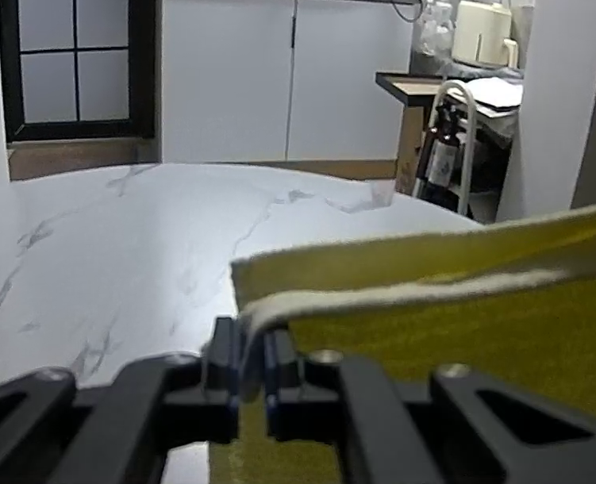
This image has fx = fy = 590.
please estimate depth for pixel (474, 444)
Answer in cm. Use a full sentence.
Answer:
The camera sees pixel (474, 444) at a depth of 7.8 centimeters.
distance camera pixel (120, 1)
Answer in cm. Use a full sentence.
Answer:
Relative to the camera, pixel (120, 1) sits at a depth of 231.8 centimeters.
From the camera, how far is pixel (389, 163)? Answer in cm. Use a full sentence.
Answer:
In camera coordinates, pixel (389, 163) has a depth of 241.9 centimeters.
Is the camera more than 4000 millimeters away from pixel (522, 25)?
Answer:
no
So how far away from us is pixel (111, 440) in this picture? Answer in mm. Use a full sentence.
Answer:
From where the picture was taken, pixel (111, 440) is about 75 millimeters away.
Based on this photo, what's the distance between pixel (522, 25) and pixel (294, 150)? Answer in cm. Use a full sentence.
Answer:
Measured in 3D, the distance from pixel (522, 25) to pixel (294, 150) is 105.9 centimeters.
